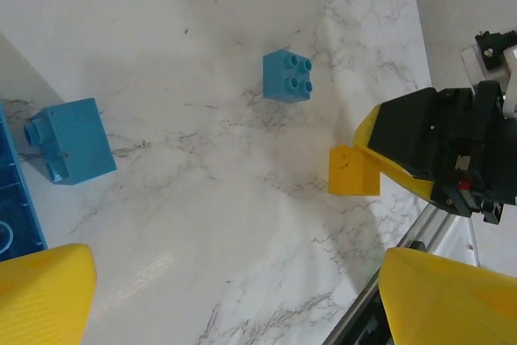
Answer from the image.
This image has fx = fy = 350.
(1) Numbering the items starting from the image's left edge, which gets number 1, the small blue brick at (68, 131) or the blue studded plastic brick at (286, 83)?
Solution: the small blue brick
(2) If I poke the small blue brick at (68, 131) on its left side, will it slide toward the centre of the photo?
Solution: yes
(3) Flicking between left and right images of a stereo camera here, which would appear to jump less: the blue studded plastic brick at (286, 83) or the small blue brick at (68, 131)?
Solution: the blue studded plastic brick
